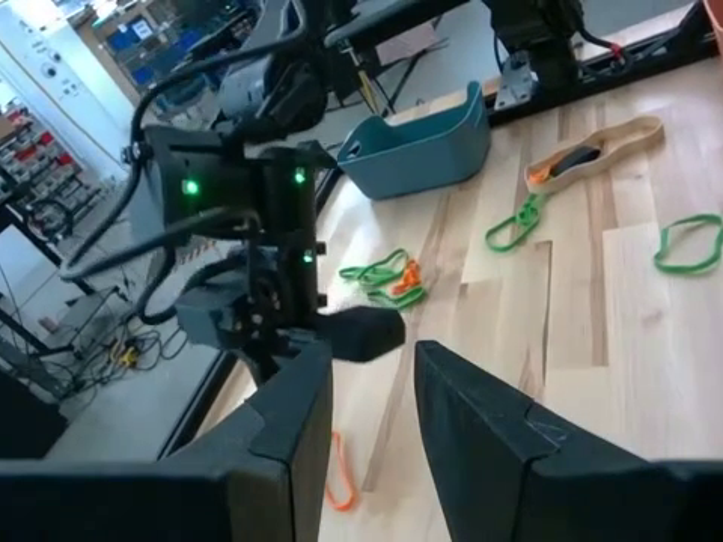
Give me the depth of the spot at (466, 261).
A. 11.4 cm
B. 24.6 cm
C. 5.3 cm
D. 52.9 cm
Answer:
D
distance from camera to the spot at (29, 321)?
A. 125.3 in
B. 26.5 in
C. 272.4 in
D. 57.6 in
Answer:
A
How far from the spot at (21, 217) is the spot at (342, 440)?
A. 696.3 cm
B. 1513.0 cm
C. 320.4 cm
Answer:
C
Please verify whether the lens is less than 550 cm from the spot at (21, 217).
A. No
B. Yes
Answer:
B
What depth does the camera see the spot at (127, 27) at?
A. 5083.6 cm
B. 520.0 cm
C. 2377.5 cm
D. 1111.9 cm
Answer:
B
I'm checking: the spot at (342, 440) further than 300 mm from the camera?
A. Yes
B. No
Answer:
A
